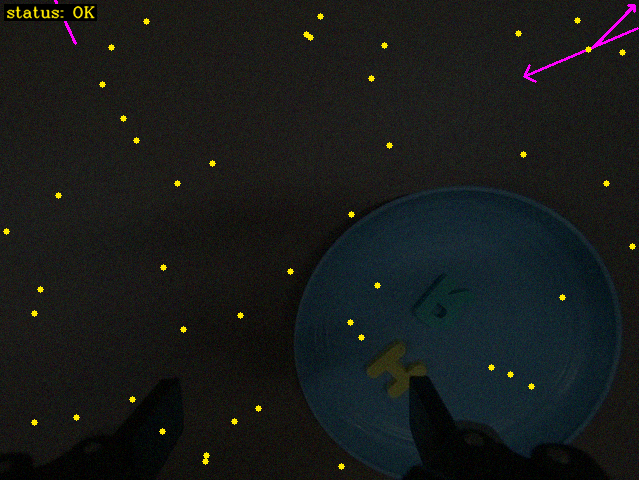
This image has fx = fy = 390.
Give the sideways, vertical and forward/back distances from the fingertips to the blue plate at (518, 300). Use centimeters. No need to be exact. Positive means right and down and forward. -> [14, -1, 8]
